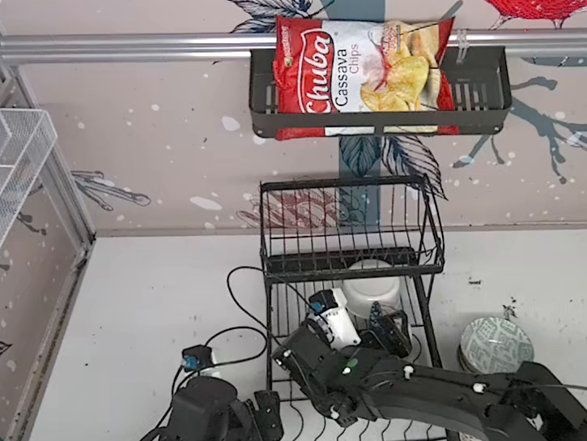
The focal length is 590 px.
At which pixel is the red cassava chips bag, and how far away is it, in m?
(321, 66), 0.893 m
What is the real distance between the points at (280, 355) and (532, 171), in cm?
68.8
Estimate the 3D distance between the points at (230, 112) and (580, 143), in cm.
66.5
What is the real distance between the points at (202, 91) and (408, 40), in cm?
37.8
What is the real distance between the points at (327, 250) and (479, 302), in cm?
30.8
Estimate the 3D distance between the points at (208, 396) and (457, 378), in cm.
26.6
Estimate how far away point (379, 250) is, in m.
1.158
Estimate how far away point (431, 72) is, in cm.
88.5
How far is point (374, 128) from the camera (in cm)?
91.4
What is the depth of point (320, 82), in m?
0.897
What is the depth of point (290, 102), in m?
0.904
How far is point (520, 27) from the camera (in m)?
0.957
